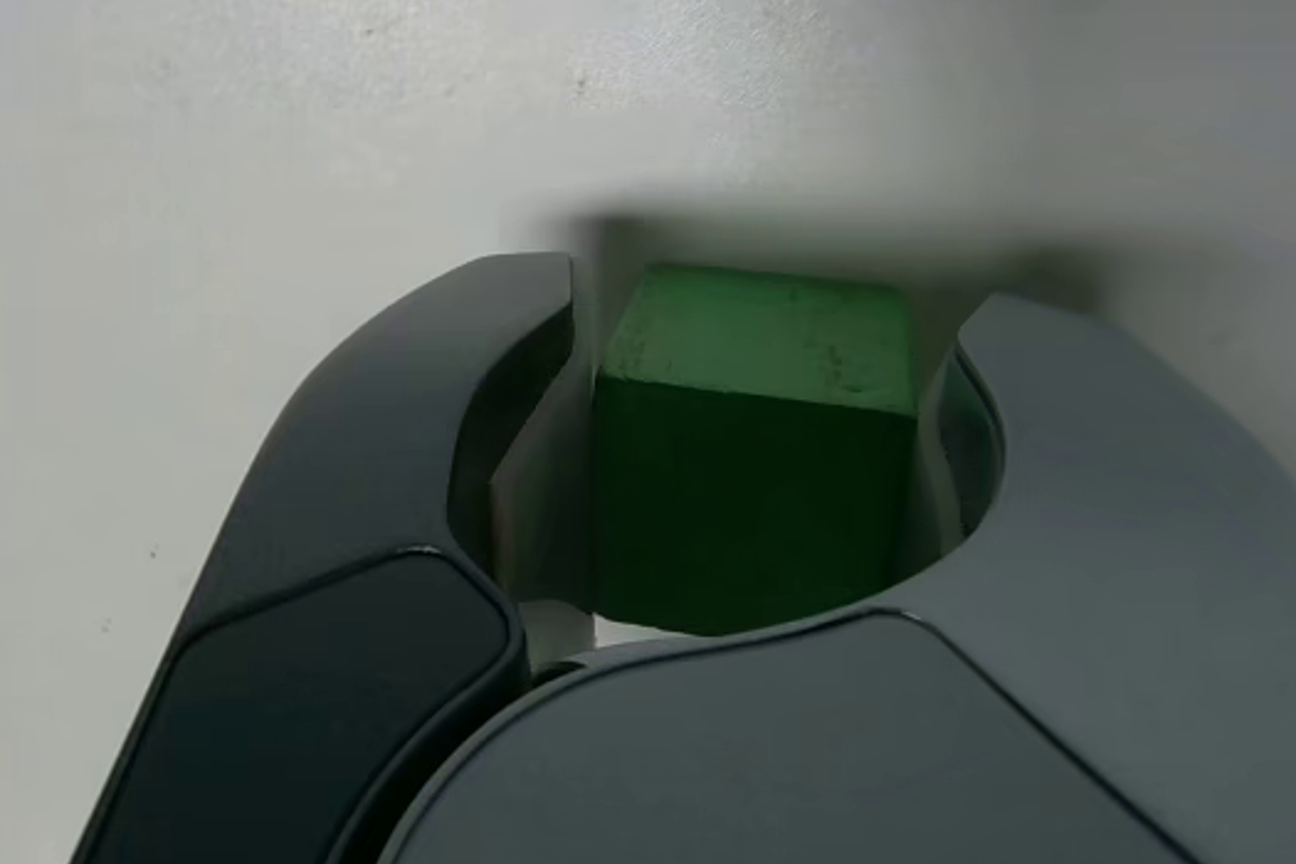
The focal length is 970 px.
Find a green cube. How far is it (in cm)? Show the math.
Position in the image: (754, 403)
Edges: (592, 442), (907, 468)
Size in the image = √((907 - 592)² + (468 - 442)²) = 316 px
Real size ≈ 3.7 cm
Distance = focal length · real size / size in the image = 970 · 3.7 / 316 = 11.4 cm
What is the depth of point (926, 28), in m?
0.124
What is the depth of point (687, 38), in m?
0.132
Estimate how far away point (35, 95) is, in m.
0.164
